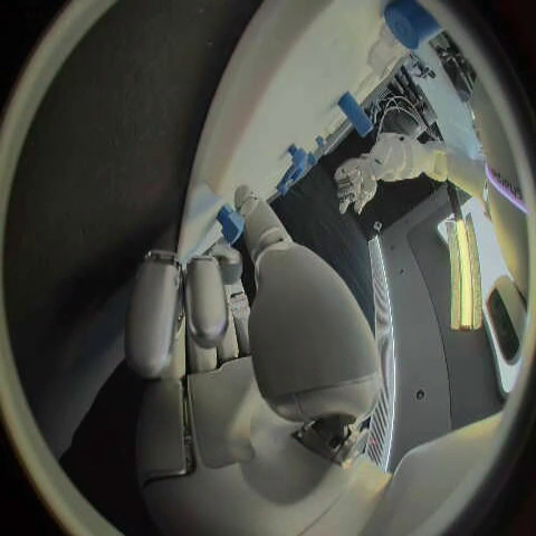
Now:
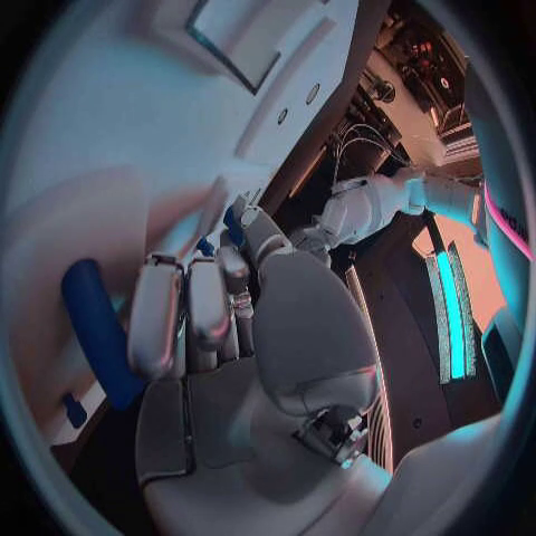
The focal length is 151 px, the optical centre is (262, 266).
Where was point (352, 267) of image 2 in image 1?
[376, 238]
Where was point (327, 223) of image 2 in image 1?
[375, 156]
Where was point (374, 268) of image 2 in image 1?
[397, 242]
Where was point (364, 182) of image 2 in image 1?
[400, 138]
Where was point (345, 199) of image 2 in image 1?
[387, 143]
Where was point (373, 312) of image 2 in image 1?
[391, 283]
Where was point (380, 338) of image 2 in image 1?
[395, 309]
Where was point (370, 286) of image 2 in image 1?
[391, 258]
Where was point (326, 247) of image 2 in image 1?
[371, 176]
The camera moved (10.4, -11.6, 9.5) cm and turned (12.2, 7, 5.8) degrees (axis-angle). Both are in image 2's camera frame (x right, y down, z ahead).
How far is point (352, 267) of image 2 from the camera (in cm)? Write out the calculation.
Match in image 1: (376, 238)
Lens distortion: too large to triangulate
Estimated depth ≈ 264.2 cm
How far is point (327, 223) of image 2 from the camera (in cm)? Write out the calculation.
Match in image 1: (375, 156)
Lens distortion: too large to triangulate
Estimated depth ≈ 24.7 cm
